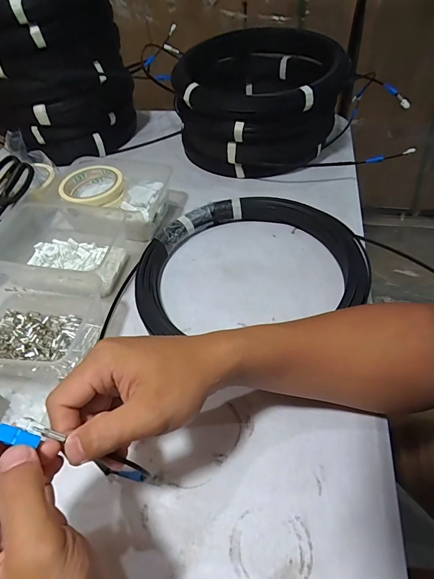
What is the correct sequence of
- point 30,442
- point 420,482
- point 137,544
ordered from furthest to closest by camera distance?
point 420,482, point 137,544, point 30,442

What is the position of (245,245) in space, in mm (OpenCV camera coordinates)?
(41, -65, 514)

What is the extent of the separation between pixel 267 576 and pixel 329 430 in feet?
0.42

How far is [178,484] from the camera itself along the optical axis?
319 millimetres

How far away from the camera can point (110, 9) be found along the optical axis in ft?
2.12

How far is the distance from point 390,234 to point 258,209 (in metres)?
1.16

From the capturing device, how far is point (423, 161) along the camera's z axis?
1.29 meters

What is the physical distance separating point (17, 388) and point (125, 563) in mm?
217

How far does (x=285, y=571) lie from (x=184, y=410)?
0.536 feet

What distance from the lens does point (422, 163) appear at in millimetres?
1290

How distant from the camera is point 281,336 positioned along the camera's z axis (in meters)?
0.29

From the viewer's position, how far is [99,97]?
64.0 centimetres

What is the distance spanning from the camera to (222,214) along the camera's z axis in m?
0.53

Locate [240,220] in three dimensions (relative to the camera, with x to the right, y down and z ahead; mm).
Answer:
(36, -109, 546)

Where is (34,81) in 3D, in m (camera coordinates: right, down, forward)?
(-0.301, -0.344, 0.573)

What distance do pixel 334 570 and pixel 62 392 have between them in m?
0.25

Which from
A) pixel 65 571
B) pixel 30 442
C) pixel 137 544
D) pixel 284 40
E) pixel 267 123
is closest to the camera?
pixel 65 571

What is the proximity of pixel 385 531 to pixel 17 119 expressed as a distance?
785 millimetres

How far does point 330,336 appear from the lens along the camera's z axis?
29.9 centimetres

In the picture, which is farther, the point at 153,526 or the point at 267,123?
the point at 267,123

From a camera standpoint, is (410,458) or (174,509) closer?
(174,509)

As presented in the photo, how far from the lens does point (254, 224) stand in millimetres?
541

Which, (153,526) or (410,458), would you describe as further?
(410,458)
